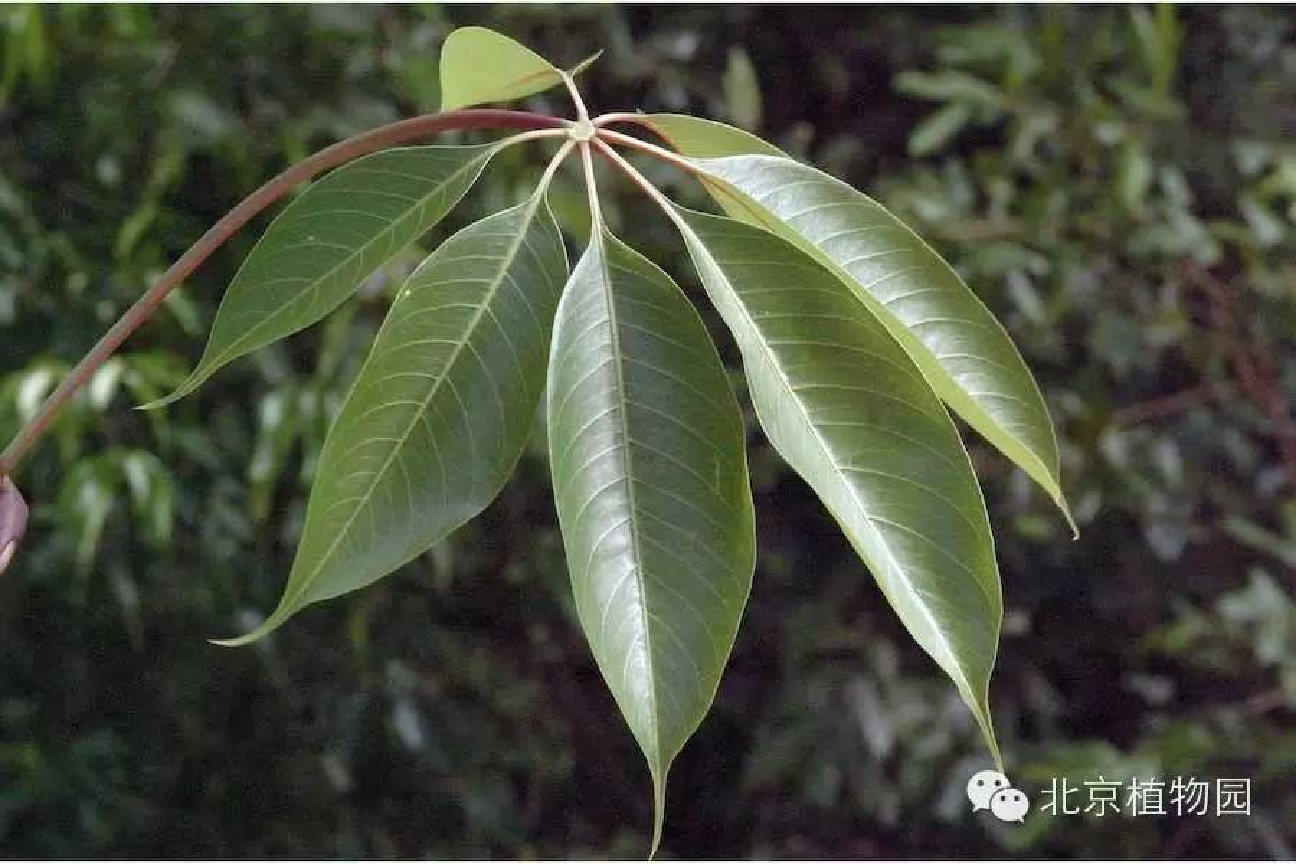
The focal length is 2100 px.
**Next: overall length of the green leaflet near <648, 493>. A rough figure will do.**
The estimated length of the green leaflet near <648, 493> is 6 in.

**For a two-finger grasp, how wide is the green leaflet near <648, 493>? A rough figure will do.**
In reality, the green leaflet near <648, 493> is 2 in wide.

